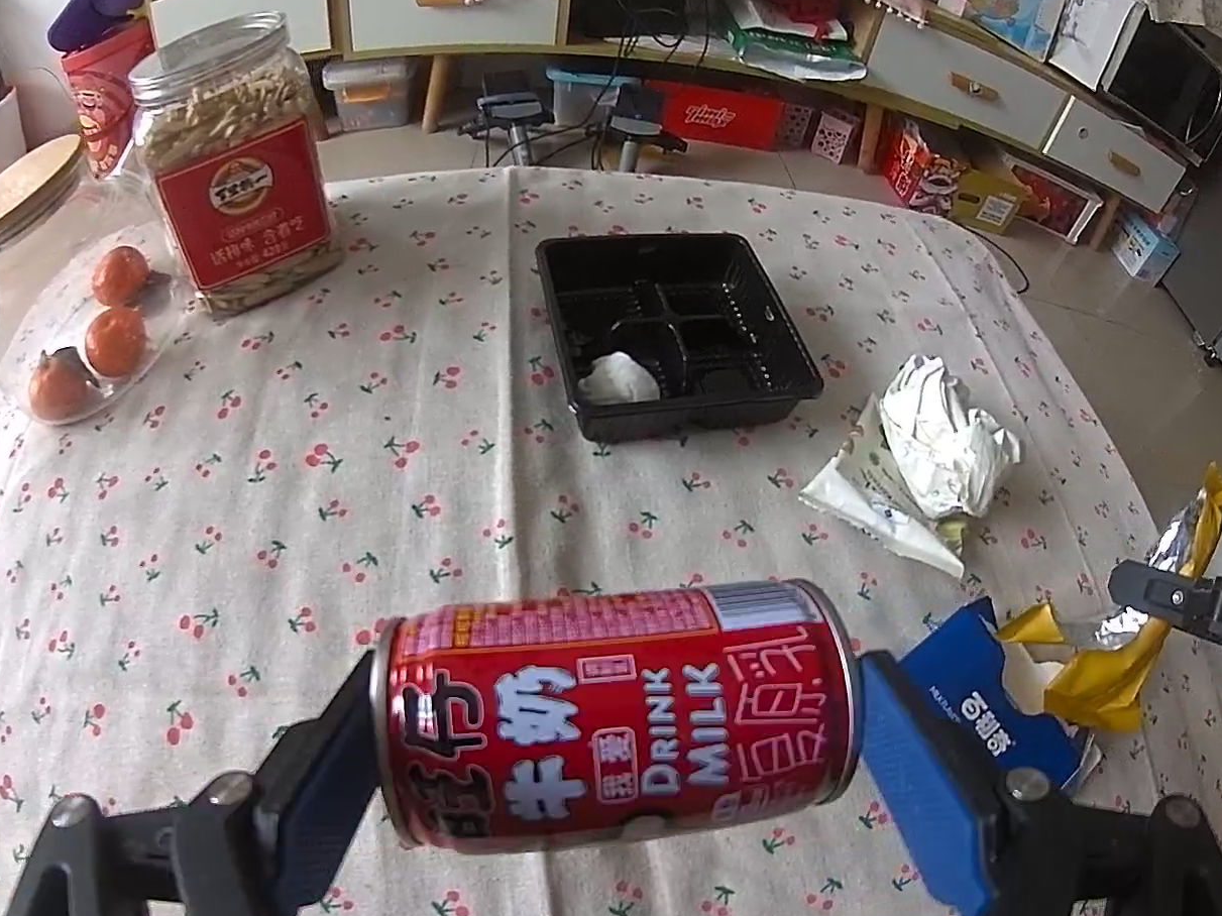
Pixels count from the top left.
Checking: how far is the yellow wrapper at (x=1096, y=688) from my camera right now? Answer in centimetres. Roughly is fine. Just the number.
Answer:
19
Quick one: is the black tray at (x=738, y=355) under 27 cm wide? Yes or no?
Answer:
yes
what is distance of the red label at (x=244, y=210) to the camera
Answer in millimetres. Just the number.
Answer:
241
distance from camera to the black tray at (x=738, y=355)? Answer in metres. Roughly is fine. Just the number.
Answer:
0.31
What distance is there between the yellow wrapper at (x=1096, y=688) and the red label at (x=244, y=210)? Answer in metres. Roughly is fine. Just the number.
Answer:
0.44
